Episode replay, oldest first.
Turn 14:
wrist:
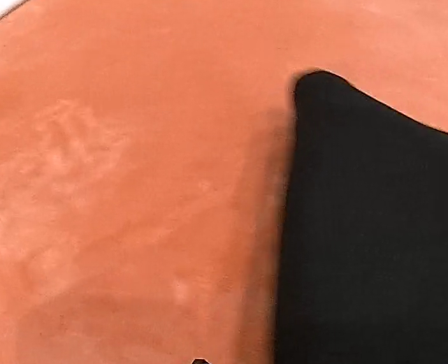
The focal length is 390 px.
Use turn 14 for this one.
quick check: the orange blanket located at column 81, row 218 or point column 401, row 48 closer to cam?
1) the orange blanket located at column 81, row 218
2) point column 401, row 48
1)

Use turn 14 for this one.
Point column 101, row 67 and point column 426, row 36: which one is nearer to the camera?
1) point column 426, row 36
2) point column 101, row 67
2)

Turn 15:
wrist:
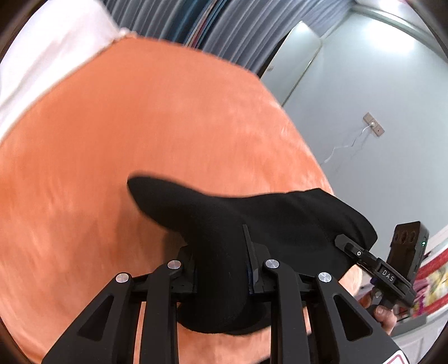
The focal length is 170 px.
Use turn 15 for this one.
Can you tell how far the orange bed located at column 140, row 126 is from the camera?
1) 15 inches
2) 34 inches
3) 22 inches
1)

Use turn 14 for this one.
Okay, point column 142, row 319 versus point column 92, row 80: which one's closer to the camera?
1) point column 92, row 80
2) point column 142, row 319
2)

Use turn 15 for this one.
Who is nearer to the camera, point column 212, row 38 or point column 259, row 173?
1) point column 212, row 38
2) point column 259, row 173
2)

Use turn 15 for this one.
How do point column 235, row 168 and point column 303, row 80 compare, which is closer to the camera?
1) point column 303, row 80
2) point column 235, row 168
2)

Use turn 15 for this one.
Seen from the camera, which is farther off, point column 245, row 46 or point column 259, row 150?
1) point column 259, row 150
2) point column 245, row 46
2)

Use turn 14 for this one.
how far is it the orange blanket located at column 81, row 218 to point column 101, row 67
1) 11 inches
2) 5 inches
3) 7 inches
3)

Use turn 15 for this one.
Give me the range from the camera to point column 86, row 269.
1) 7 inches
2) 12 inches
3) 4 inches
1)

